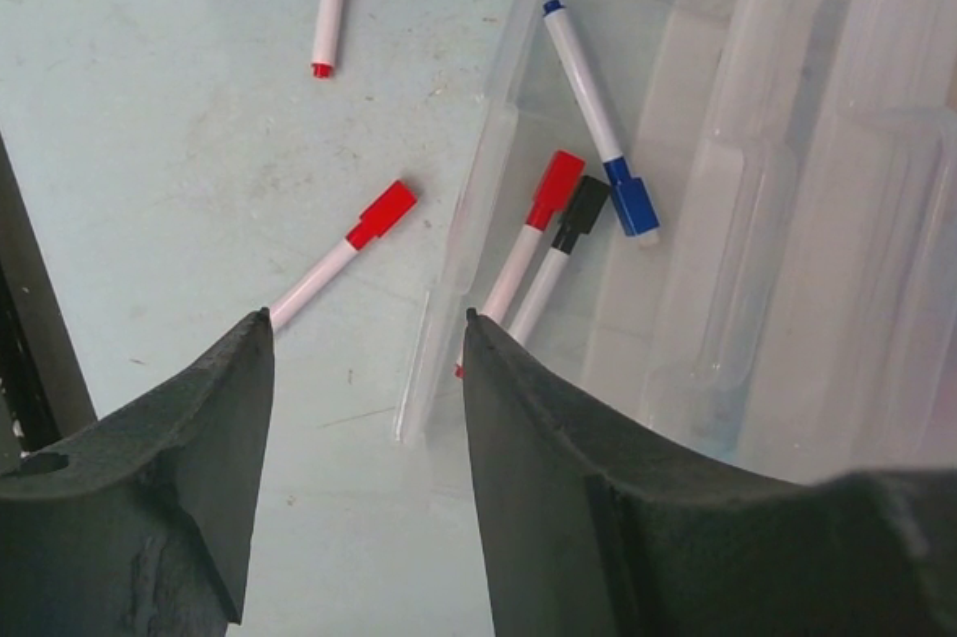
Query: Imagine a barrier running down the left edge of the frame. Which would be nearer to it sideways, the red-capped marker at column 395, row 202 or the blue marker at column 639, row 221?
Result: The red-capped marker
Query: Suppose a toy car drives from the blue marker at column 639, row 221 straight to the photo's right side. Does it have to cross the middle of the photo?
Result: No
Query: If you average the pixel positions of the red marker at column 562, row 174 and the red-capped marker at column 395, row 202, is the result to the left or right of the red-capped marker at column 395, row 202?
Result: Right
